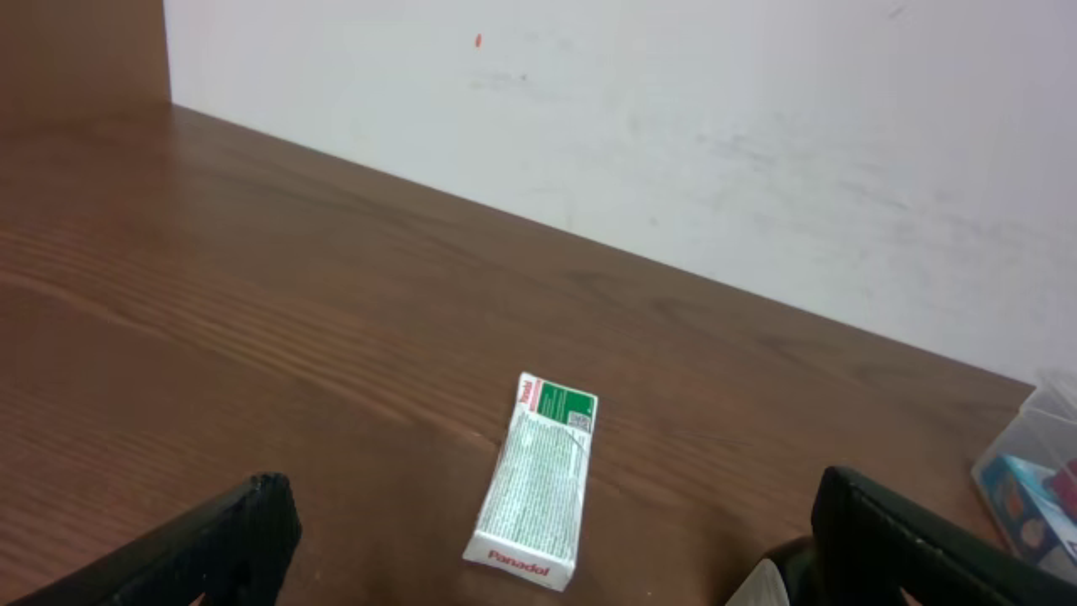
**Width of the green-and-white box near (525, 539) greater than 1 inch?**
yep

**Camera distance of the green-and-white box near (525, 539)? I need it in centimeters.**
25.0

